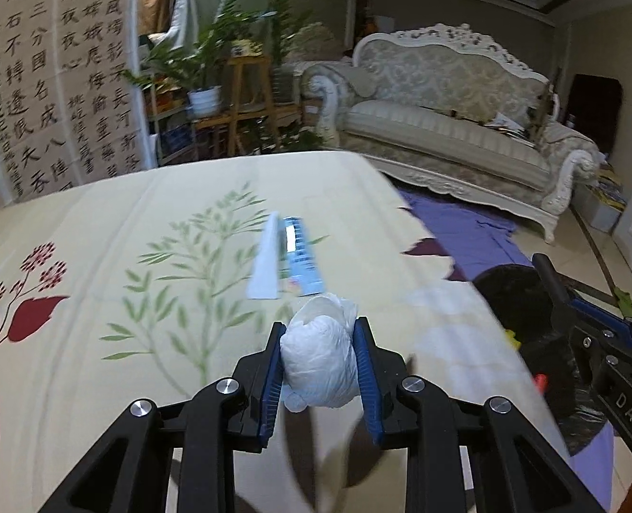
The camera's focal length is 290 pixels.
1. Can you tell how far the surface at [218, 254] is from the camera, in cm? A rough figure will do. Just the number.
25
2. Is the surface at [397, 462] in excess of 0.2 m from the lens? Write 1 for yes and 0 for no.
0
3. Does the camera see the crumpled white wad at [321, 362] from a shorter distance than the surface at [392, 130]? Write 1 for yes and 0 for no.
1
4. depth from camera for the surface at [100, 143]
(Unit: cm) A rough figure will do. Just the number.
81
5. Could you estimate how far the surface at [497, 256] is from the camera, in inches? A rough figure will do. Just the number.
49
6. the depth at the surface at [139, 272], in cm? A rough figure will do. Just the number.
22
